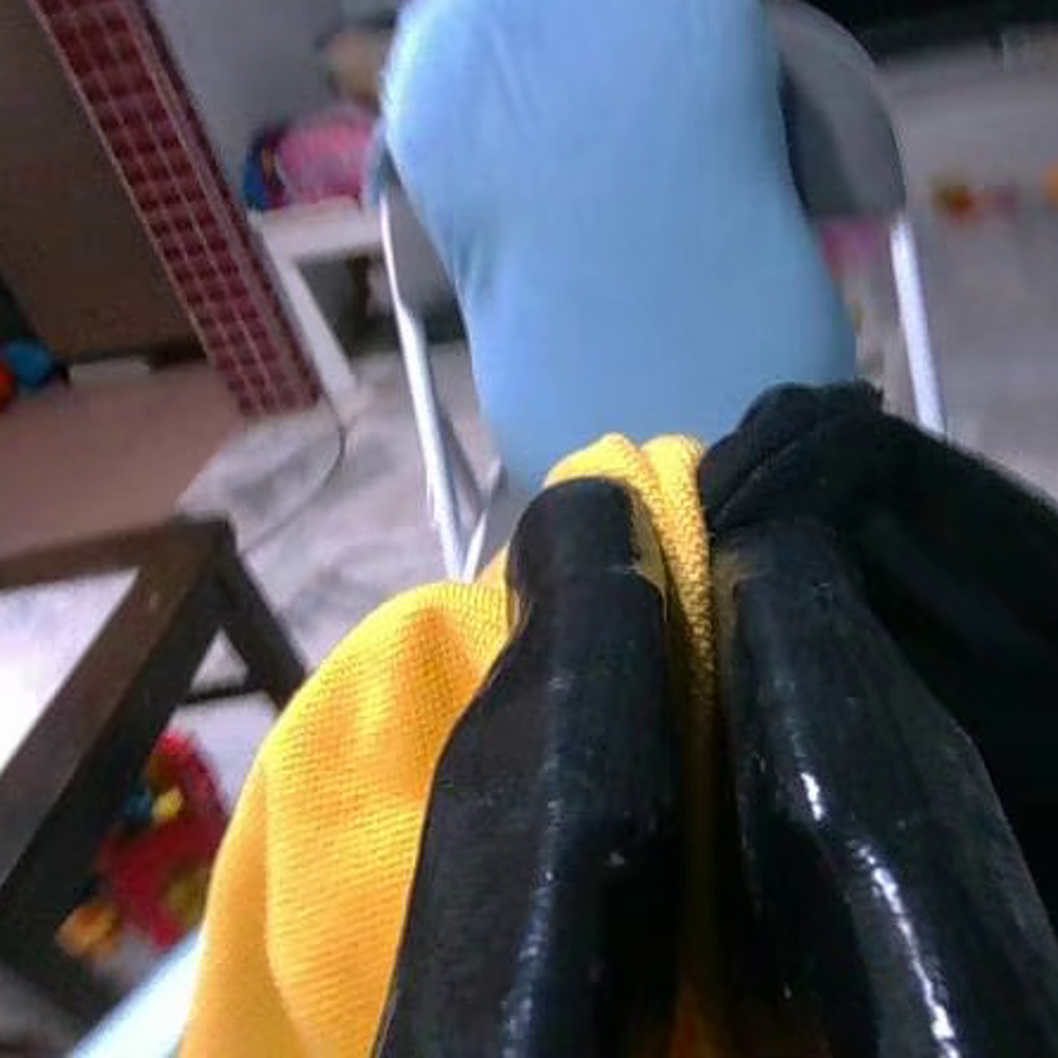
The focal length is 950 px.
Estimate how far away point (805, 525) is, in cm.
8.7
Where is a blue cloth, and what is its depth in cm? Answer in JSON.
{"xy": [587, 126], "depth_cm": 72.3}
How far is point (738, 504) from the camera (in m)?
0.09
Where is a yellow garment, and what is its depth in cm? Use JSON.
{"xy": [323, 843], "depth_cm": 9.1}
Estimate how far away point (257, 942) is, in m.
0.10
